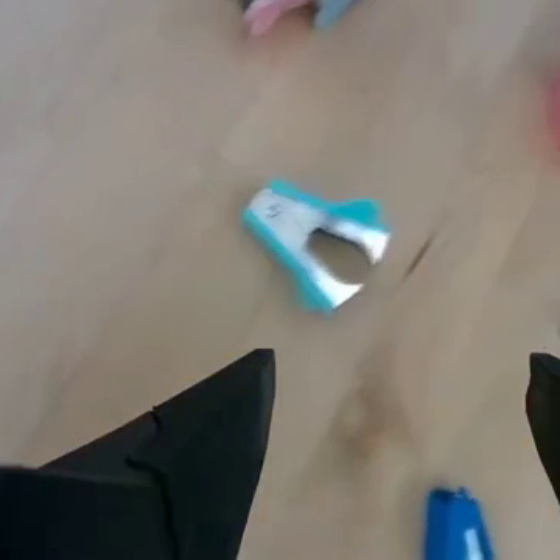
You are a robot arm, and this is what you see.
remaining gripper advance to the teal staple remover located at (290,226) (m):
0.10
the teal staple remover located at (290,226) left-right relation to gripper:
left
